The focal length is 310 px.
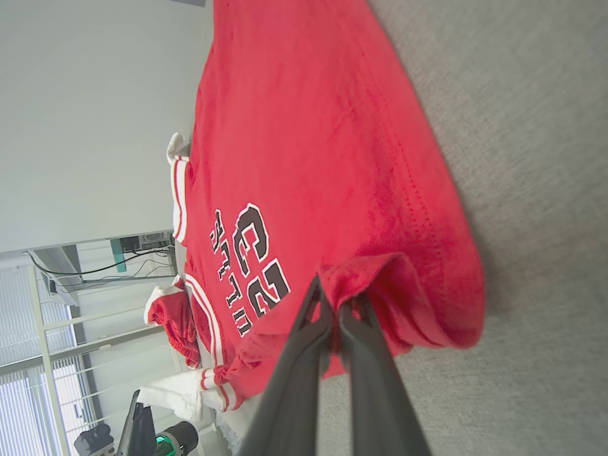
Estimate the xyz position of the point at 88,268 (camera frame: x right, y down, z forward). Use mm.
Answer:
(-965, 181, 1469)

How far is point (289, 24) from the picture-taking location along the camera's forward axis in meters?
0.15

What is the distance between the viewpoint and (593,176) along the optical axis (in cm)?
7.6

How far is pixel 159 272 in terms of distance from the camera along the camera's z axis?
190.1cm

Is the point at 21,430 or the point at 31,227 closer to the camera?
the point at 31,227

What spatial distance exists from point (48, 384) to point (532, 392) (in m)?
2.82

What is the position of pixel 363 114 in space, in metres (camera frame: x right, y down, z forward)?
(0.024, -0.045, 0.121)

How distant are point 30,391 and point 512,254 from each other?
2898 mm

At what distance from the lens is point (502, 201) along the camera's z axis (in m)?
0.10

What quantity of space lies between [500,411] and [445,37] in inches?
5.55

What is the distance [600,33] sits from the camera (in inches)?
2.68

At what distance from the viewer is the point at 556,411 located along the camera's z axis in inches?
3.80

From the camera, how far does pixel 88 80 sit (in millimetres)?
597

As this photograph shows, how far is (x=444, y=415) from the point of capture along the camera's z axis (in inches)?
5.39

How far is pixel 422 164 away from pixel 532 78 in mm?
40

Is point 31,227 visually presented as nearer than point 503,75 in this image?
No

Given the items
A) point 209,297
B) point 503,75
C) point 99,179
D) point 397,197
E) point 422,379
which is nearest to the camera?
point 503,75

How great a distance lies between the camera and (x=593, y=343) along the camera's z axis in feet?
0.27

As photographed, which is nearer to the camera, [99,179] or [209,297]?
[209,297]

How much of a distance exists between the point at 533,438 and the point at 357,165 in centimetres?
12.3

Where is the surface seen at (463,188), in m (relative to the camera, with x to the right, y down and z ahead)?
(0.057, -0.014, 0.107)

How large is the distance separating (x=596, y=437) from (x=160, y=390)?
37.9 cm

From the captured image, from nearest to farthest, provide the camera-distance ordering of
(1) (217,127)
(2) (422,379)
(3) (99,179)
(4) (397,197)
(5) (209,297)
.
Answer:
1. (4) (397,197)
2. (2) (422,379)
3. (1) (217,127)
4. (5) (209,297)
5. (3) (99,179)
